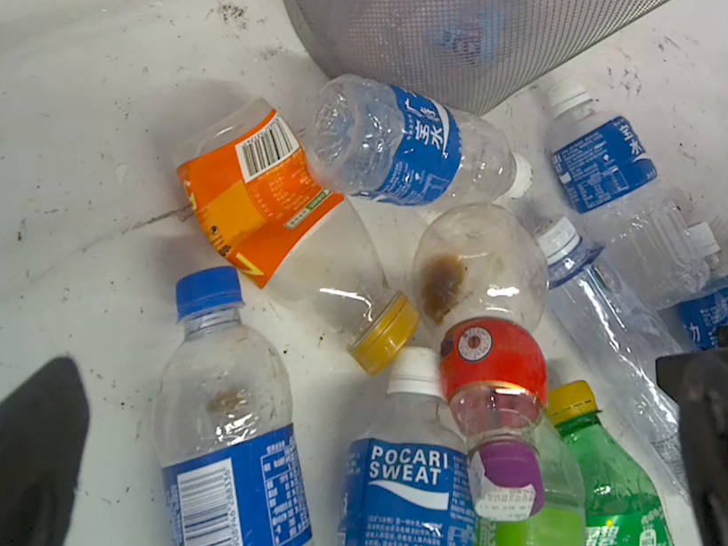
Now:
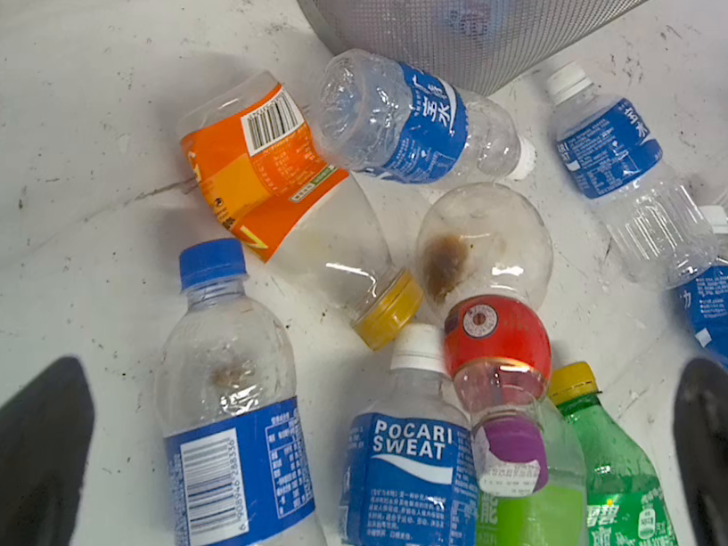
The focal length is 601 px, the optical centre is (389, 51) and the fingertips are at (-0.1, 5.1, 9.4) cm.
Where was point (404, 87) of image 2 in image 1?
[397, 111]
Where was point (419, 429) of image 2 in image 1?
[415, 454]
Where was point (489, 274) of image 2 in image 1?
[485, 296]
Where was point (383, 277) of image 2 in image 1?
[379, 300]
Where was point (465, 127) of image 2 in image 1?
[459, 149]
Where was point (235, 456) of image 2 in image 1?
[230, 485]
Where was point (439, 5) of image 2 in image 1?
[432, 26]
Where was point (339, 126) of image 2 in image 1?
[334, 151]
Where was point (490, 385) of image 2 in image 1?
[486, 408]
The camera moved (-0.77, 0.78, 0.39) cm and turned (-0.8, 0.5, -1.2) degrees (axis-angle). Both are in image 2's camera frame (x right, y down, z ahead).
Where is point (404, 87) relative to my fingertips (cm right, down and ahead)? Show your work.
Same point in image 1: (397, 111)
Lens distortion: small, but non-square pixels can throw off triangulation
Depth ≈ 32.9 cm
Right of the camera = (x − centre x) × depth ÷ focal length = (404 − 389) × 32.9 ÷ 601 = 0.8 cm
Down from the camera = (y − centre y) × depth ÷ focal length = (87 − 51) × 32.9 ÷ 601 = 2.0 cm
Offset = (right, down, depth) − fingertips = (0.8, 2.0, 32.9) − (-0.1, 5.1, 9.4) = (0.9, -3.1, 23.5) cm
Between the fingers? no
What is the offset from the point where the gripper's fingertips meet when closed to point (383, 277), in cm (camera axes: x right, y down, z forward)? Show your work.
Same point in image 1: (379, 300)
Lens distortion: small
Corrected for the turn = (379, 300) rotated by (0.8, -0.5, 1.2) degrees = (369, 290)
Shift in x = 369 − 383 = -14 px
Pixels from centre = 369 − 389 = -20 px
Depth = (focal length × move right − pixels from centre × move ahead) ÷ shift = (601 × (-0.77) − (-20) × 0.39) ÷ (-14) = (-462.77 − (-7.8)) ÷ (-14) = -454.97 ÷ (-14) = 32.5 cm
Right of the camera ≈ -0.3 cm
Down from the camera ≈ 11.4 cm
Offset = (right, down, depth) − fingertips = (-0.3, 11.4, 32.5) − (-0.1, 5.1, 9.4) = (-0.2, 6.3, 23.1) cm
Between the fingers? no
